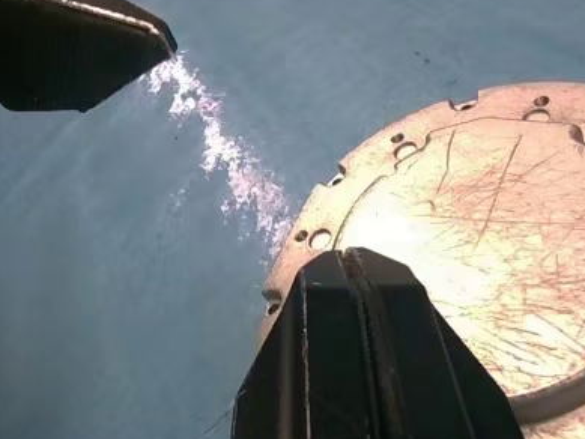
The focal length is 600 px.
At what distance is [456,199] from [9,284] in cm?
19.5

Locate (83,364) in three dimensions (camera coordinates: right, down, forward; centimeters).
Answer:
(-6.8, 4.7, 19.3)

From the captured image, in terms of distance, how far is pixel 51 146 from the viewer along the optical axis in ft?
1.012

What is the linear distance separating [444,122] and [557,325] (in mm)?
57

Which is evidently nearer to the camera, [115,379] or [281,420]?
[281,420]

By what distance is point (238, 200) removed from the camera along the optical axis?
21.1cm

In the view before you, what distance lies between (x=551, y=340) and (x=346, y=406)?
0.153ft

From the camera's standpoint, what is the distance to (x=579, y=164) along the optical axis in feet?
0.368

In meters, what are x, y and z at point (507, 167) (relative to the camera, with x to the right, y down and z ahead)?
(0.043, -0.010, 0.119)

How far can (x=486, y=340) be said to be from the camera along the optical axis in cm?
9.8

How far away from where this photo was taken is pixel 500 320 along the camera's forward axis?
100 millimetres

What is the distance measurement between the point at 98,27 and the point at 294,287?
0.182 ft

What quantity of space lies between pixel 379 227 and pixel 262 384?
61 mm

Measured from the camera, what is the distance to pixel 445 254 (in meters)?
0.113

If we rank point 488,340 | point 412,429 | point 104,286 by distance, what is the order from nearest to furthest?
point 412,429, point 488,340, point 104,286

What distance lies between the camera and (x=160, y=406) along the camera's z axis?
0.552 feet

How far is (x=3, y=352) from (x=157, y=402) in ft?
0.266

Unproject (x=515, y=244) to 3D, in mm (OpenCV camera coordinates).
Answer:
(40, 4, 108)

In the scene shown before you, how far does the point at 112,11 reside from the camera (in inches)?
3.87

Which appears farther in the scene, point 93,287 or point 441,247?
point 93,287

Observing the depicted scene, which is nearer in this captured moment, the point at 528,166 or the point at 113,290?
the point at 528,166

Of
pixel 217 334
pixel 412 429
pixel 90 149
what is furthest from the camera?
pixel 90 149

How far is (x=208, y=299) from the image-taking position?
18.6 centimetres
